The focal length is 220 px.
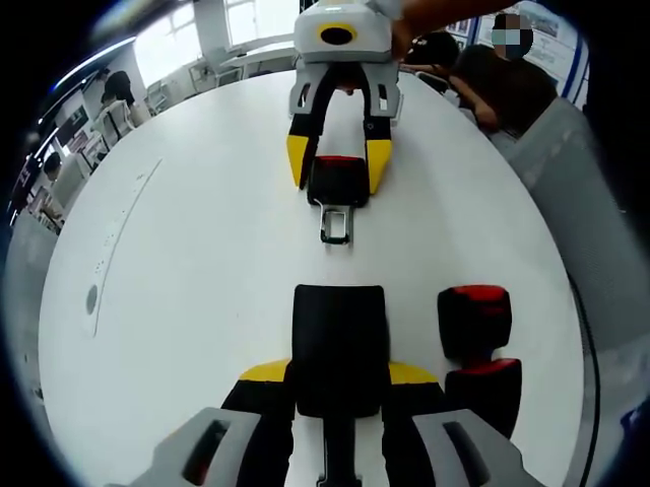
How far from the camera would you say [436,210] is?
17.8 cm

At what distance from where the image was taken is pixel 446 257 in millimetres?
157

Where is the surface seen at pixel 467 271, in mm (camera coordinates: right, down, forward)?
(106, 8, 151)

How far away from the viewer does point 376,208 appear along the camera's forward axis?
0.585ft

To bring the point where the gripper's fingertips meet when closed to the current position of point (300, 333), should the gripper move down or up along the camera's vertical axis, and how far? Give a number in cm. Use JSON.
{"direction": "up", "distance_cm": 2.2}

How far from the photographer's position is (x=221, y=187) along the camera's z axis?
0.197m

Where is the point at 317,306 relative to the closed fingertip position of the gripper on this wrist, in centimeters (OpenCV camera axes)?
(-1.3, -3.5, -0.7)

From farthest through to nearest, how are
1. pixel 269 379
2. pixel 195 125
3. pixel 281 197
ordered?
pixel 195 125
pixel 281 197
pixel 269 379

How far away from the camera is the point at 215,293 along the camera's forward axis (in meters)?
0.145

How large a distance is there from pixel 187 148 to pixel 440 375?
425 millimetres

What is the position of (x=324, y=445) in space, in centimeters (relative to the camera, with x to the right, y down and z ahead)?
(-0.7, 10.5, 8.8)

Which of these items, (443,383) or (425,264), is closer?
(443,383)

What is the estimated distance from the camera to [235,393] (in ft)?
0.222

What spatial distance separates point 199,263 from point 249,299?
0.062 meters

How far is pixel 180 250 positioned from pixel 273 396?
16.6 centimetres

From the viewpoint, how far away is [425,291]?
0.144 metres

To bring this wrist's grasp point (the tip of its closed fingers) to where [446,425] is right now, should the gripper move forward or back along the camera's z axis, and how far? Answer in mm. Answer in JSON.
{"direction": "back", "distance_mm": 68}

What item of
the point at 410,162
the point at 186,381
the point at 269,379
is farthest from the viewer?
the point at 410,162

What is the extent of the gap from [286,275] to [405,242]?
94 millimetres

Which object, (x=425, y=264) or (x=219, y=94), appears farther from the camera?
(x=219, y=94)

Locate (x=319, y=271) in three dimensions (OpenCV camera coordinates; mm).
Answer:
(-12, 7, 152)

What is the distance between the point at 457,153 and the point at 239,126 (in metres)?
0.323

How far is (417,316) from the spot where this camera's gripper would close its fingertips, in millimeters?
60

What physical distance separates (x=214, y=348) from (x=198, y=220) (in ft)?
0.408

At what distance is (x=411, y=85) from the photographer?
1.212ft

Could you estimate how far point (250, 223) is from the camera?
6.81 inches

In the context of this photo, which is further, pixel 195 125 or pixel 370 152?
pixel 195 125
